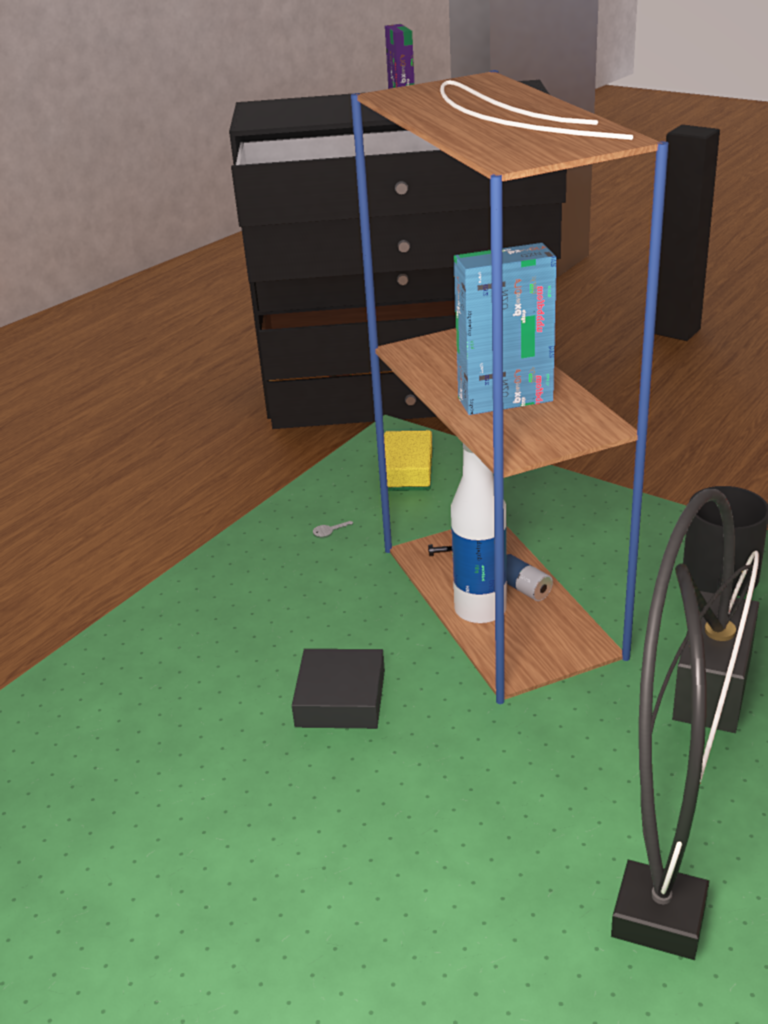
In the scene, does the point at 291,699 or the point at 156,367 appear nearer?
the point at 291,699

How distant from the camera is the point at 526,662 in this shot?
1.25 m

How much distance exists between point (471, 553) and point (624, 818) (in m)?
0.33

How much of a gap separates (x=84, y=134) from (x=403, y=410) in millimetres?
1569

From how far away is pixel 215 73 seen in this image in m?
4.05

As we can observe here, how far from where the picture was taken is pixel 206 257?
4.18 meters

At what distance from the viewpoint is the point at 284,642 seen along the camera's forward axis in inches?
51.66

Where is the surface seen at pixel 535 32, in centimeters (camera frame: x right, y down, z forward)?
(42.8, -135.6, 327.4)

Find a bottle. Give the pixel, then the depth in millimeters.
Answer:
(475,542), 1251 millimeters

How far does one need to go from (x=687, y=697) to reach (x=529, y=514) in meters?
0.41

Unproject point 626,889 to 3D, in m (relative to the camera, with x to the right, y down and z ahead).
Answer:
(0.203, 0.315, 0.968)

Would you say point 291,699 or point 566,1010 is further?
point 291,699

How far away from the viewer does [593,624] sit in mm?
1297

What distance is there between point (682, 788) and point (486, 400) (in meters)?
0.42

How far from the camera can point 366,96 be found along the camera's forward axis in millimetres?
1132

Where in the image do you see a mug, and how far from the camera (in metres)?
(710,538), 1.297 metres

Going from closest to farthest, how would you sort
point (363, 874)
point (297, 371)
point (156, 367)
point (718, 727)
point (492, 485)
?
point (363, 874) < point (718, 727) < point (492, 485) < point (297, 371) < point (156, 367)

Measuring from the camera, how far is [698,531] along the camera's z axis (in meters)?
1.31

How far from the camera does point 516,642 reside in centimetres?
128.0
